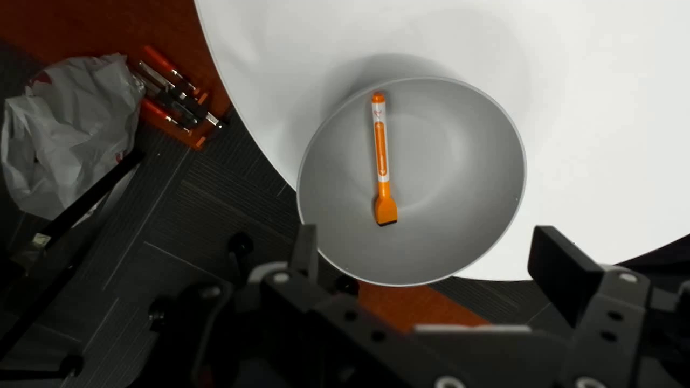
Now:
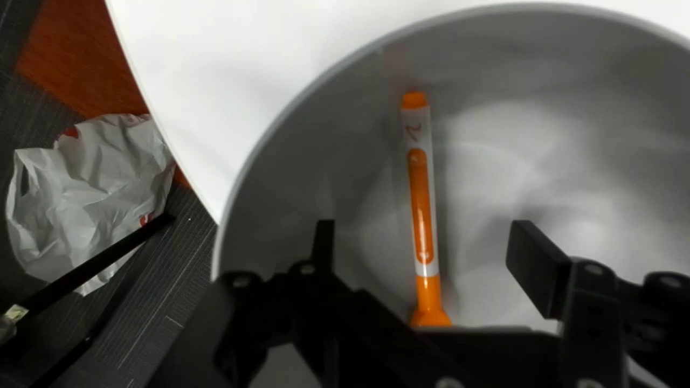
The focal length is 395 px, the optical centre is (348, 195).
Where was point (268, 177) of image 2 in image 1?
[321, 139]
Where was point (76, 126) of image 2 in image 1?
[47, 72]
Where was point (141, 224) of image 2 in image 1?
[117, 161]
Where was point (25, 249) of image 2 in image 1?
[17, 188]
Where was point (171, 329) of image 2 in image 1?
[151, 253]
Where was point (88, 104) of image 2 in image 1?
[41, 45]
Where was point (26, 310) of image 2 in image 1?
[49, 237]
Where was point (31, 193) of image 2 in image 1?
[17, 138]
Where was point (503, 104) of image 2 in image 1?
[419, 95]
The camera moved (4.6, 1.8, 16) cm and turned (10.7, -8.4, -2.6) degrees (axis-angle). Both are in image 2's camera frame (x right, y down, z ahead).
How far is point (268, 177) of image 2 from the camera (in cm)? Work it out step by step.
Match in image 1: (321, 139)
Lens distortion: small
Corrected for the turn = (321, 139) rotated by (-10.7, 8.4, 2.6) degrees = (380, 213)
Shift in x = 380 - 268 = 112 px
Pixels from centre = 380 - 348 = 32 px
Depth = (focal length * move right - pixels from centre * move ahead) / shift = (395 * 4.6 - 32 * 16) / 112 = (1817 - 512) / 112 = 1305 / 112 = 11.7 cm
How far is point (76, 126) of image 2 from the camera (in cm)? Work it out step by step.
Match in image 1: (47, 72)
Lens distortion: small
Corrected for the turn = (47, 72) rotated by (-10.7, 8.4, 2.6) degrees = (143, 146)
Shift in x = 143 - 76 = 67 px
Pixels from centre = 143 - 348 = -205 px
Depth = (focal length * move right - pixels from centre * move ahead) / shift = (395 * 4.6 - (-205) * 16) / 67 = (1817 - (-3280)) / 67 = 5097 / 67 = 76.1 cm
